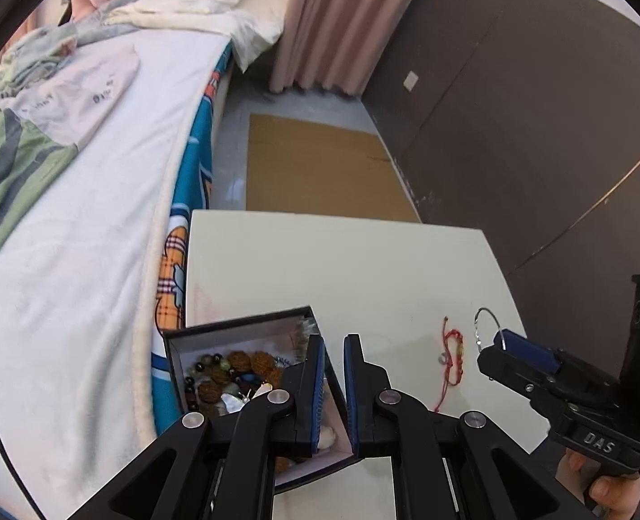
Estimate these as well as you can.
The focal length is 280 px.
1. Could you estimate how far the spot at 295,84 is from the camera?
1.455 meters
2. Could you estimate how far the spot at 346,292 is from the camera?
0.276 meters
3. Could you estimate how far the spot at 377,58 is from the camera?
1.273 meters
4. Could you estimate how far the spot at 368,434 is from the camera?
0.062 meters
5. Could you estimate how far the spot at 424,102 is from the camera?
1.029 meters
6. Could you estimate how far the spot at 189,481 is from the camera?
0.042 meters
